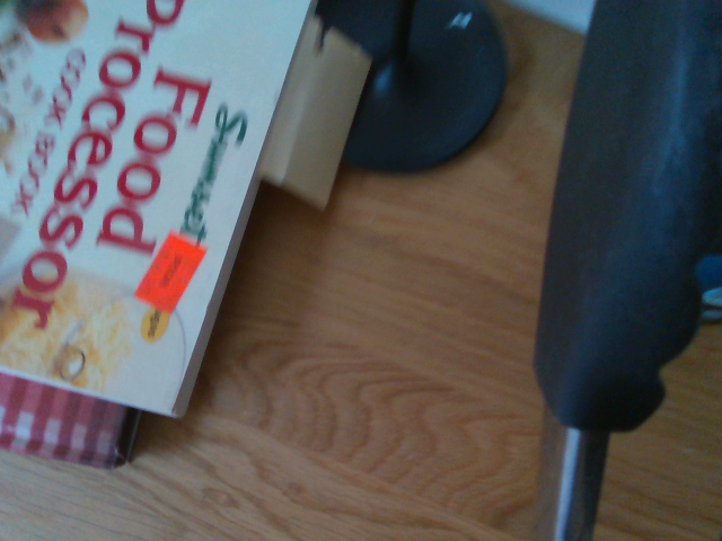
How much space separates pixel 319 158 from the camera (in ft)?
1.10

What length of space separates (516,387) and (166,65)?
0.22m

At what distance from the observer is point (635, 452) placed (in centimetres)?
32.1

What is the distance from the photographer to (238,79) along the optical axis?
1.046 ft

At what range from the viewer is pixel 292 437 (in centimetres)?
32.0

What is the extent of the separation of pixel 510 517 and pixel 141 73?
26.5 cm

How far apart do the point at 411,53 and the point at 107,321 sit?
0.669 feet

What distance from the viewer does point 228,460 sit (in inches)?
12.49

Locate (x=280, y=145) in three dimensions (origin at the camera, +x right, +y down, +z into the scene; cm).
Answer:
(-3.7, -5.9, 31.8)

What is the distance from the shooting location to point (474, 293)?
0.34 meters

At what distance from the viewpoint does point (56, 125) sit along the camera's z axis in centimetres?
31.4

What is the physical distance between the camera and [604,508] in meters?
0.31

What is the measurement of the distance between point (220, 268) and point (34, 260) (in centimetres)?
8.1

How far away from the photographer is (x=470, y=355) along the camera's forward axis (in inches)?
13.02

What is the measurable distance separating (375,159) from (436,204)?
0.04 meters

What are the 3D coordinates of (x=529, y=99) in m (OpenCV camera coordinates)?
(0.090, -0.092, 0.367)

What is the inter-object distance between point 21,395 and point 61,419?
0.02 meters

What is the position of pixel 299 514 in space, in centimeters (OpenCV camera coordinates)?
(-2.8, 11.0, 31.2)
